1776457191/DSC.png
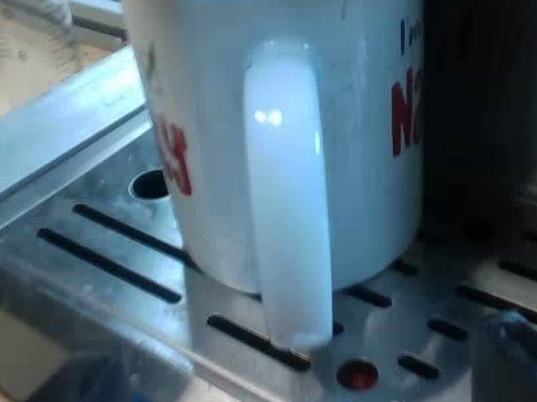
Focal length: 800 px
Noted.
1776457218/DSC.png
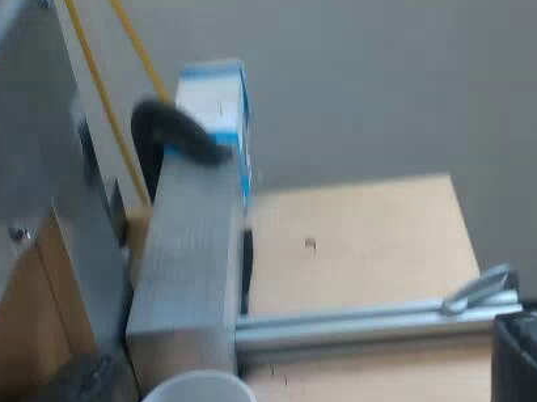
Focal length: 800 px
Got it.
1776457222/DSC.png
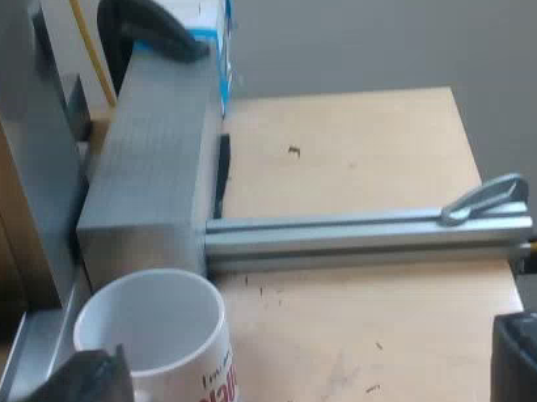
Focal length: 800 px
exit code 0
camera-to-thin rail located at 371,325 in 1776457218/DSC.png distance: 66.5 cm
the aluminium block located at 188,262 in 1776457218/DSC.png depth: 68.1 cm
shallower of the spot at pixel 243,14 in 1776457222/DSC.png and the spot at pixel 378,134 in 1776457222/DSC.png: the spot at pixel 378,134 in 1776457222/DSC.png
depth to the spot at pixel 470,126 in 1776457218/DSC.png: 149.1 cm
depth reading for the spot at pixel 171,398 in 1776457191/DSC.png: 21.9 cm
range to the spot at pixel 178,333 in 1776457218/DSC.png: 61.3 cm
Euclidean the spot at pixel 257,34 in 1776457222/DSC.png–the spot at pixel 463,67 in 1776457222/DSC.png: 37.0 cm
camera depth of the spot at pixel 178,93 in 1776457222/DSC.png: 67.8 cm
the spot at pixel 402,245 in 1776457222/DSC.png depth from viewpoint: 59.3 cm
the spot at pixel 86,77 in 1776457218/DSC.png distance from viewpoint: 134.0 cm
